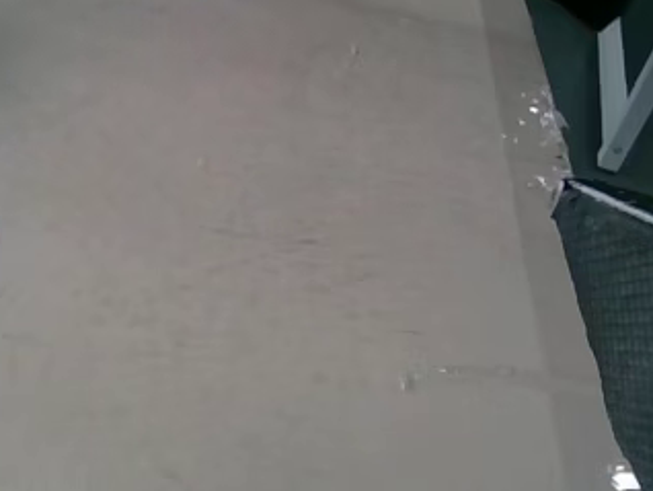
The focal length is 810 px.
Query: What is the depth value of pixel (x=33, y=305)? (in millimetres)
Result: 199
Query: Along the viewing direction, how far away is pixel (x=405, y=485)? (in millimetres)
Result: 184
Query: i need the depth for pixel (x=97, y=393)
(in millimetres)
Result: 184
Query: Pixel (x=647, y=352) and pixel (x=419, y=243): which one is nearer to the camera?
Result: pixel (x=647, y=352)
Query: Let me know the depth of pixel (x=417, y=64). (in millimetres)
Result: 325
Query: Quick check: how far is pixel (x=647, y=352) from pixel (x=33, y=305)? (in millimetres)
Result: 155
